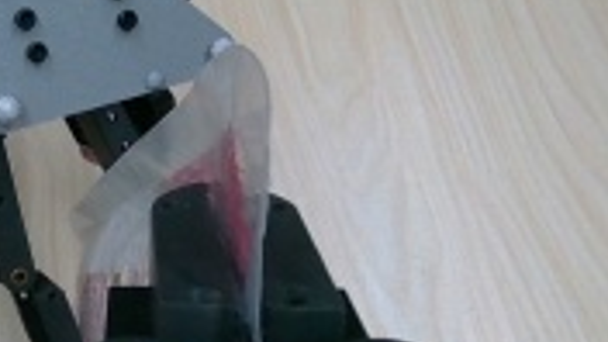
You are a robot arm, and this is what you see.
Along the viewing direction, how far away is the spot at pixel column 385, row 291?
Answer: 0.353 m from the camera.
Range to the spot at pixel column 423, row 264?
Answer: Roughly 0.365 m.
Work out how far the spot at pixel column 423, row 264 is from the spot at pixel column 523, row 329.
Answer: I get 0.052 m.
How far is the spot at pixel column 471, row 171 to the spot at pixel column 409, row 326?
Answer: The distance is about 0.092 m.
